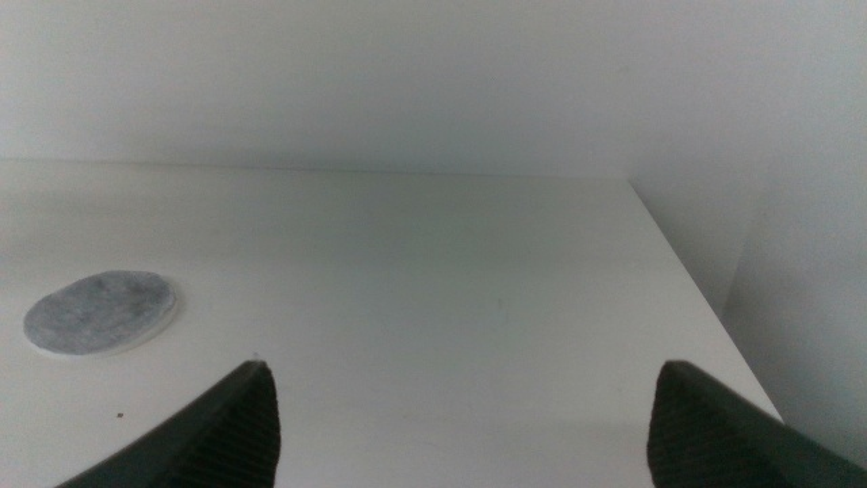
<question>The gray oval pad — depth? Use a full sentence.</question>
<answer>The camera depth at the gray oval pad is 40.3 centimeters.</answer>
